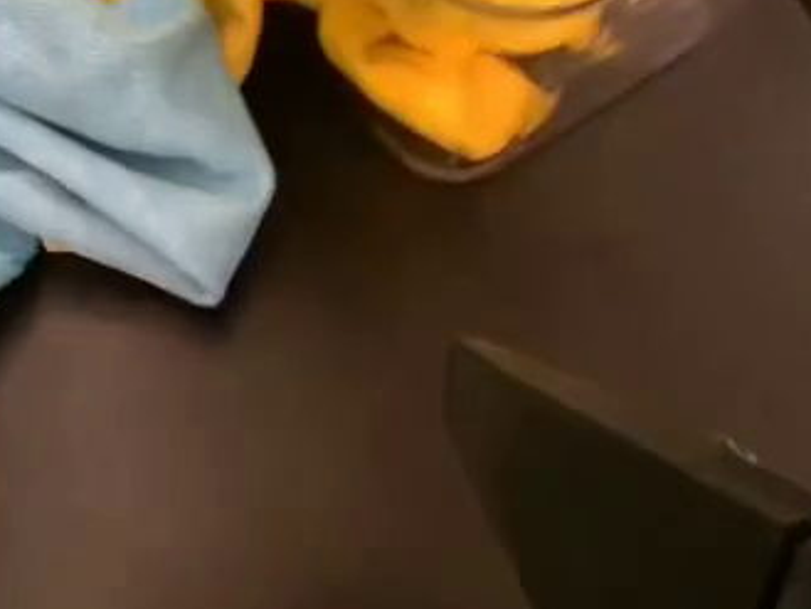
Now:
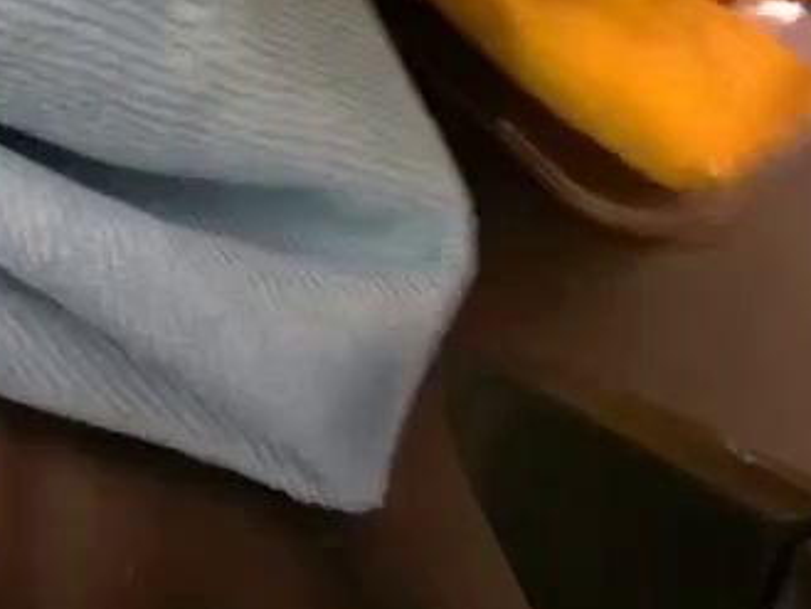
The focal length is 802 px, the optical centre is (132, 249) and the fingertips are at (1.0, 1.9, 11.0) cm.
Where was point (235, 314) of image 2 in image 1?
[162, 213]
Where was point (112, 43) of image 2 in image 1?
[110, 98]
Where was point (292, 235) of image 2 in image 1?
[185, 178]
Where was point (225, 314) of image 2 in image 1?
[158, 212]
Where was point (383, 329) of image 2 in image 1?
[228, 222]
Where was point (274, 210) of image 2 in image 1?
[177, 167]
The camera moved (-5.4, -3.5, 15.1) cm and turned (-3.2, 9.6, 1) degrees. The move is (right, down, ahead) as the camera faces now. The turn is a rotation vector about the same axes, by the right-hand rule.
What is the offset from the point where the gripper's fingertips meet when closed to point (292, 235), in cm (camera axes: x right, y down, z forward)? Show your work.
In image 1: (185, 178)
Lens distortion: small
Without the rotation = (185, 178) rotated by (3.2, -9.6, -1) degrees = (48, 132)
Disparity in x = 48 − 292 = -244 px
Pixels from centre = 48 − 132 = -84 px
Depth = (focal length × move right − pixels from centre × move ahead) / disparity = (802 × (-5.4) − (-84) × 15.1) / (-244) = (-4330.8 − (-1268.4)) / (-244) = -3062.4 / (-244) = 12.6 cm
Right of the camera = (x − centre x) × depth / focal length = (292 − 132) × 12.6 / 802 = 2.5 cm
Down from the camera = (y − centre y) × depth / focal length = (235 − 249) × 12.6 / 802 = -0.2 cm
From the fingertips = (right, down, depth) − fingertips = (2.5, -0.2, 12.6) − (1.0, 1.9, 11.0) = (1.5, -2.1, 1.6) cm
Would the fingertips close on that exact spot? no
